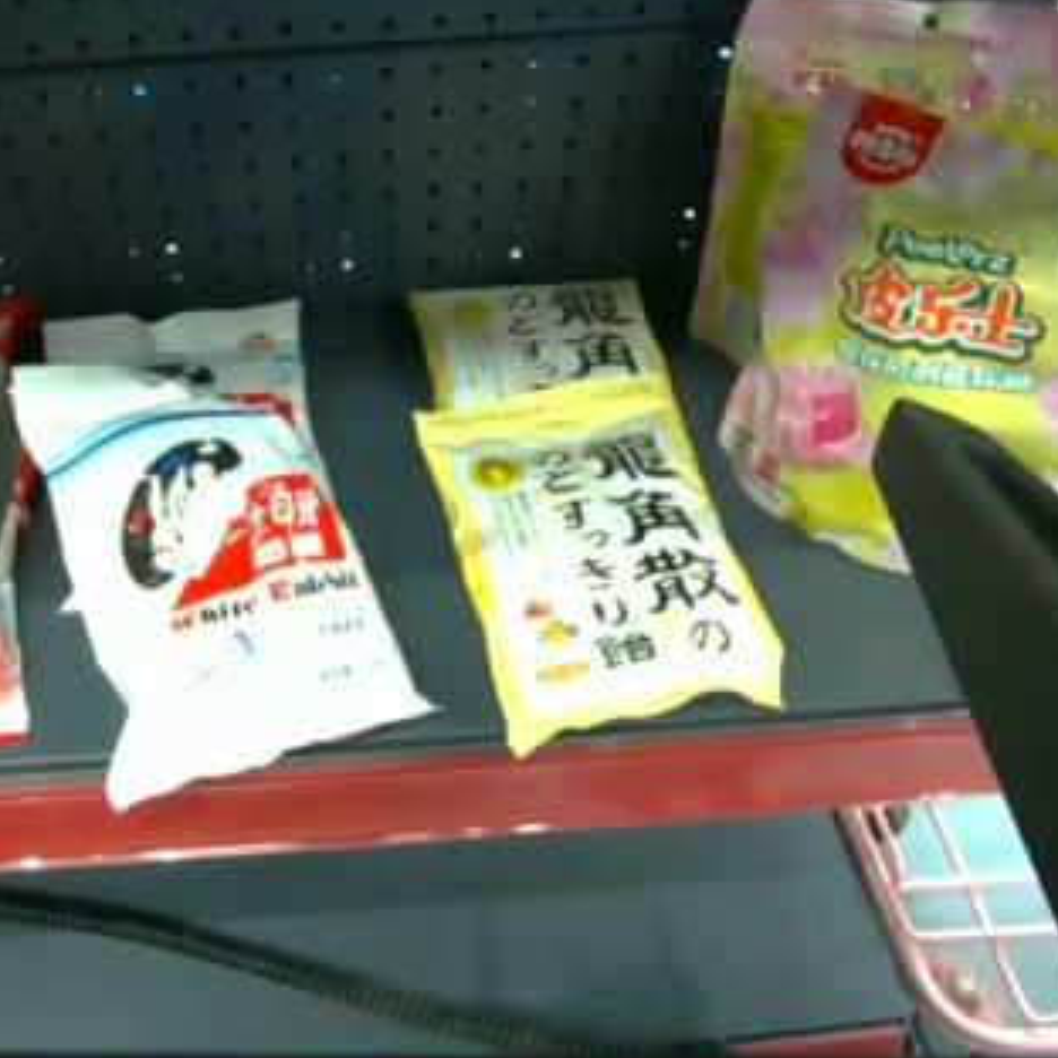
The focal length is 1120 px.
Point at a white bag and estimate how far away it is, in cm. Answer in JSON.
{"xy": [249, 652], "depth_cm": 43.5}
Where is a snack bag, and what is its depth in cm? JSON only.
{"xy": [995, 286], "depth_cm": 42.3}
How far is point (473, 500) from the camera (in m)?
0.509
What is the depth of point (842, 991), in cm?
73.7
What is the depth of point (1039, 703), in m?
0.098
